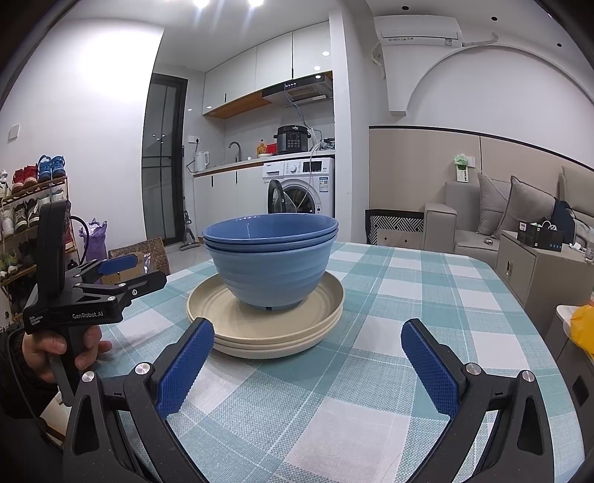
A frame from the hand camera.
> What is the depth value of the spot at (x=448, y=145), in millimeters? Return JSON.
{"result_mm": 1503}
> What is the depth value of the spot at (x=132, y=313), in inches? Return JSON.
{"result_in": 10.9}
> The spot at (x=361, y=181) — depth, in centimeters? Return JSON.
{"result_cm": 175.2}
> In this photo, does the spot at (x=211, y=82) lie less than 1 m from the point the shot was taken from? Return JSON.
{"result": false}
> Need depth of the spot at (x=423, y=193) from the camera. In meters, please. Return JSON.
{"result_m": 1.746}
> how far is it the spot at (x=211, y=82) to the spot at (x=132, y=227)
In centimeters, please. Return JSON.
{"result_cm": 213.2}
